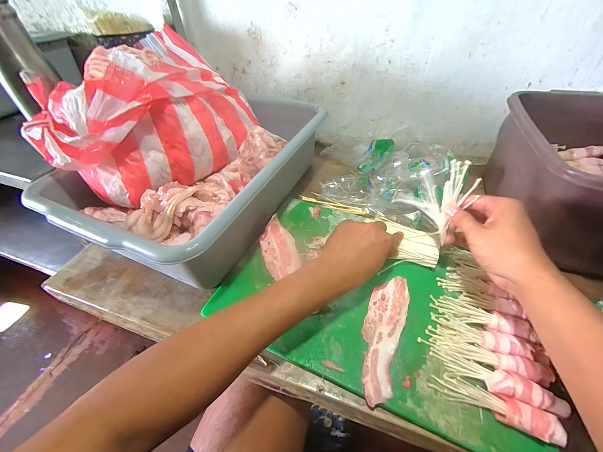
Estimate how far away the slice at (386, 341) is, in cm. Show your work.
Edges: (396, 276), (371, 408)
Real size ≈ 18.5 cm
Apparent size = √((396 − 371)² + (408 − 276)²) = 134 px
Focal length ≈ 260 px
Distance from the camera = focal length × real size ÷ apparent size = 260 × 18.5 ÷ 134 = 35.9 cm
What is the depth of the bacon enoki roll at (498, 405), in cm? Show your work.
Edges: (431, 375), (567, 436)
Real size ≈ 16.4 cm
Apparent size = √((567 − 431)² + (436 − 375)²) = 149 px
Distance from the camera = focal length × real size ÷ apparent size = 260 × 16.4 ÷ 149 = 28.6 cm
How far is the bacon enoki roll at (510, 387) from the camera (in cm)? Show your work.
Edges: (432, 355), (569, 405)
Real size ≈ 16.8 cm
Apparent size = √((569 − 432)² + (405 − 355)²) = 146 px
Distance from the camera = focal length × real size ÷ apparent size = 260 × 16.8 ÷ 146 = 29.9 cm
